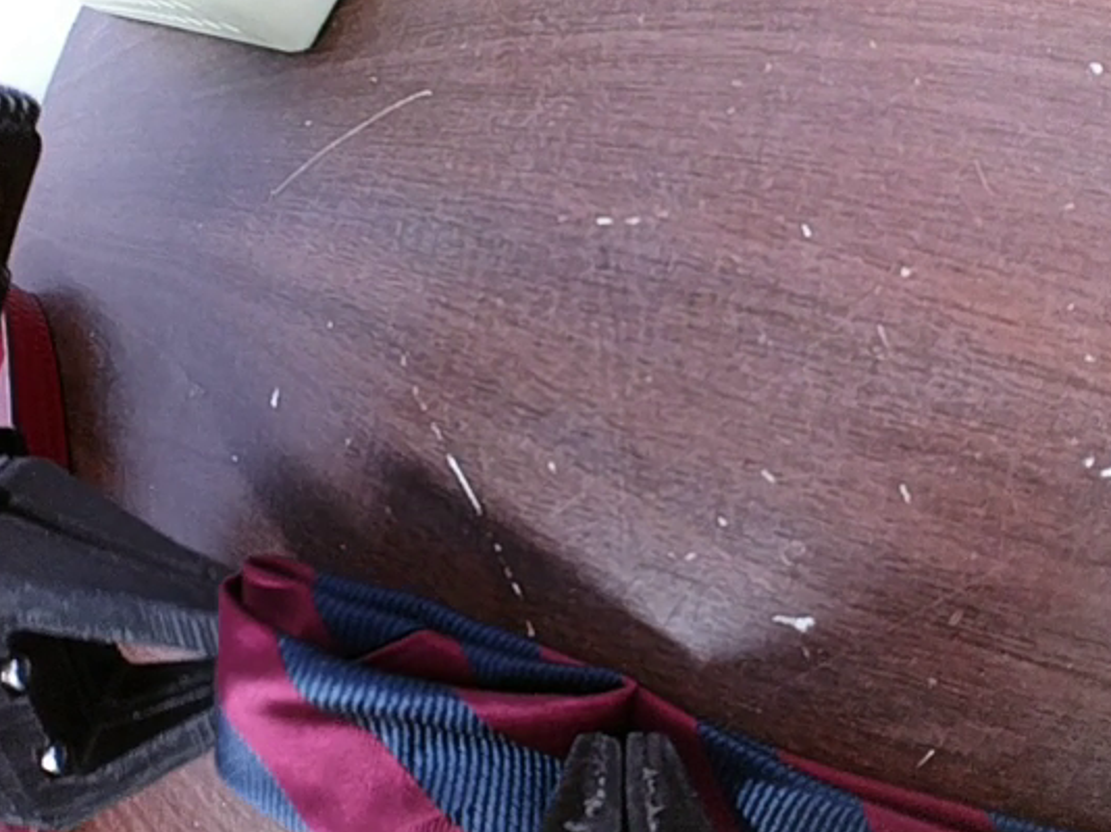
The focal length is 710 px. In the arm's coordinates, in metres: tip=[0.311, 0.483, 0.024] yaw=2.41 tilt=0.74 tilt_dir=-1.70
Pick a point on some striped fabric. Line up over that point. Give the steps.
Striped fabric: at (400, 731)
Going straight down, the gripper lands at: (631, 758)
Error right in the picture ≈ -0.024 m
Error up in the picture ≈ 0.006 m
Picture right, in the arm's axes = (cos(yaw), sin(yaw)) = (cos(2.41), sin(2.41)) = (-0.744, 0.668)
Picture up, in the arm's axes = (-sin(yaw), cos(yaw)) = (-0.668, -0.744)
Move = error right × picture right + error up × picture up = -0.024 × (-0.744, 0.668) + 0.006 × (-0.668, -0.744) = (0.014, -0.020) m
New position = tip + move = (0.311, 0.483) + (0.014, -0.020) = (0.325, 0.463) m
Distance to move = √(0.014² + (-0.020)²) = 0.024 m
Lined up to begin with (within 0.02 m)? 0.024 ≥ 0.02, so no
